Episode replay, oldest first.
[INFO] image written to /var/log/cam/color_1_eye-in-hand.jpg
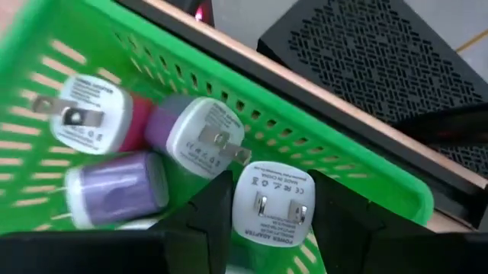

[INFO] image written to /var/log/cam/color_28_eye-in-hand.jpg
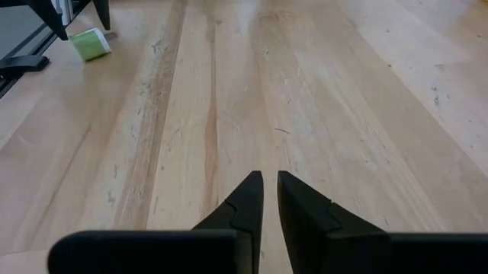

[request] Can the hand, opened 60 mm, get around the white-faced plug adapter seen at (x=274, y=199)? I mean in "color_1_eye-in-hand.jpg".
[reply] Yes
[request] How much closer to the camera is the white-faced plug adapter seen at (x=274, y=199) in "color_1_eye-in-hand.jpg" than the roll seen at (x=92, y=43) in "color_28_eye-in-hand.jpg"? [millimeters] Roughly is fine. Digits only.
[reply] 213
